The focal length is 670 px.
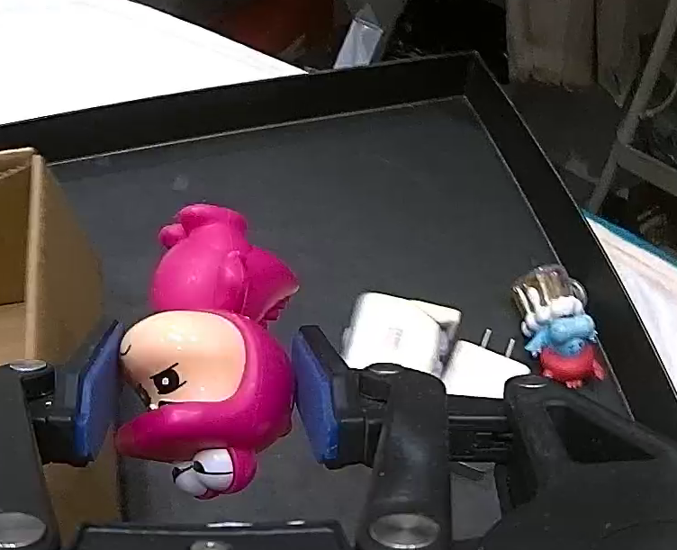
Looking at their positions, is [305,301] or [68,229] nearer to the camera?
[68,229]

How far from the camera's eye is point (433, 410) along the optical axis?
8.8cm

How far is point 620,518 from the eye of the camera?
0.206 feet

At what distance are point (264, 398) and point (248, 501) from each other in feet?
0.510

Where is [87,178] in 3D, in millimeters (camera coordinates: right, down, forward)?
(-133, -50, 339)

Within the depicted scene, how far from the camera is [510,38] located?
0.639 metres

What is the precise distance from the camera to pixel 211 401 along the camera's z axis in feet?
0.370

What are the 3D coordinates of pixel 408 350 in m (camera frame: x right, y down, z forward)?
(0.026, 0.028, 0.251)

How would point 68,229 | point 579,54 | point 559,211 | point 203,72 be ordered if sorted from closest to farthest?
point 68,229 → point 559,211 → point 203,72 → point 579,54

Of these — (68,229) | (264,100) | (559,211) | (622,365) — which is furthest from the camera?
(264,100)

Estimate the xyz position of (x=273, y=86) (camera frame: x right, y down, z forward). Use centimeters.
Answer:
(-3.4, -10.0, 34.9)

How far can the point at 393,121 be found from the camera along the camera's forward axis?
377 mm

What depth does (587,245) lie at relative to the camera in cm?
30.5

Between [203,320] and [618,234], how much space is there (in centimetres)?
28.5

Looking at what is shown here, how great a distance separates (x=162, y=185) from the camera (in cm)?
33.9

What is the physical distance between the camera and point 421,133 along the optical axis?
37.2 centimetres

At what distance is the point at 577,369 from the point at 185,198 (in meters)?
0.208

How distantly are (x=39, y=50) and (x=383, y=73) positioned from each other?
0.237 m

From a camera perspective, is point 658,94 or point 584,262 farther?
point 658,94

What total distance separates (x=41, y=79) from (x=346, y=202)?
217 millimetres

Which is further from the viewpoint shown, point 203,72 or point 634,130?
point 634,130

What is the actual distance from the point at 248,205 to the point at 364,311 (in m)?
0.108

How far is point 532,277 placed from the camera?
300 mm
